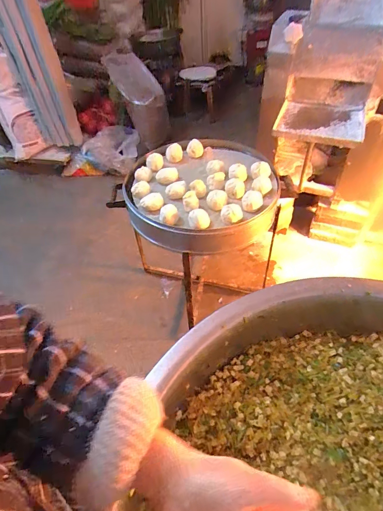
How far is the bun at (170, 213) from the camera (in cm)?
101.2
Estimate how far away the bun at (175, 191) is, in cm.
113.5
